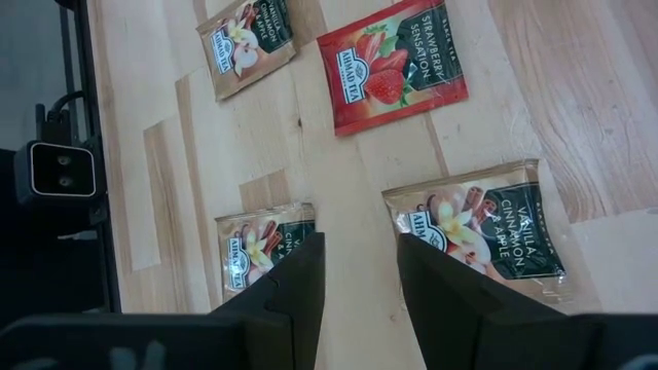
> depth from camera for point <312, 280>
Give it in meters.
0.075 meters
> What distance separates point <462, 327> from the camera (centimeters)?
6.5 centimeters
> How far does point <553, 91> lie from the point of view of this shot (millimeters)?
157 millimeters
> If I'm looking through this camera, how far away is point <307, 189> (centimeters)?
20.8 centimeters
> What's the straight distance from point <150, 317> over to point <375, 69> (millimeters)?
181 millimeters
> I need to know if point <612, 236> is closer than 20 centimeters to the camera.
yes
